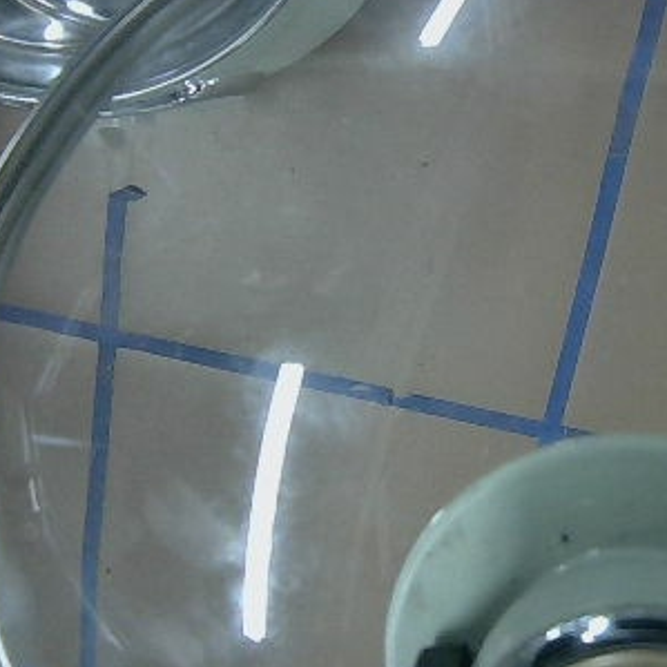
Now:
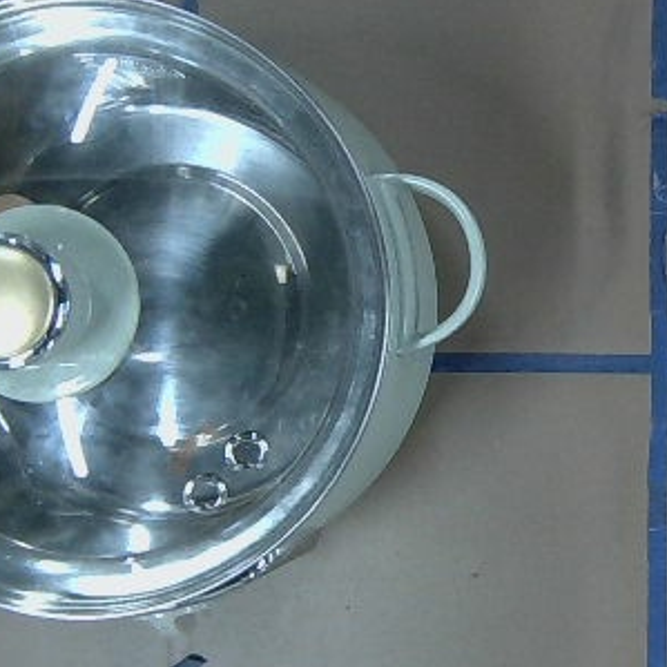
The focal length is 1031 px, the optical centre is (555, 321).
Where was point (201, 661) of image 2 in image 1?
[141, 193]
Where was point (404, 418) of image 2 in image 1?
out of view
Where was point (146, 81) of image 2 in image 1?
out of view
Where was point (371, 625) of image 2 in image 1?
[311, 191]
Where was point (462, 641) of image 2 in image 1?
[400, 225]
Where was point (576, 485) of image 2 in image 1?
[544, 93]
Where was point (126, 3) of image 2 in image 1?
out of view
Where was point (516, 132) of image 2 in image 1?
out of view
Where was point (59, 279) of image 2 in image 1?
out of view
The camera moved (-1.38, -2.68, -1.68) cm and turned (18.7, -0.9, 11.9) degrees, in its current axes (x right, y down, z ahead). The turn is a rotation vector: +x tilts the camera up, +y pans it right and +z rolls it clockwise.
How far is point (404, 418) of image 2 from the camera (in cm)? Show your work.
In image 1: out of view, so can't triangulate
Depth by eye ≈ 45.5 cm
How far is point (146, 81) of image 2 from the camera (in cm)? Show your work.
In image 1: out of view, so can't triangulate
Depth by eye ≈ 43.1 cm
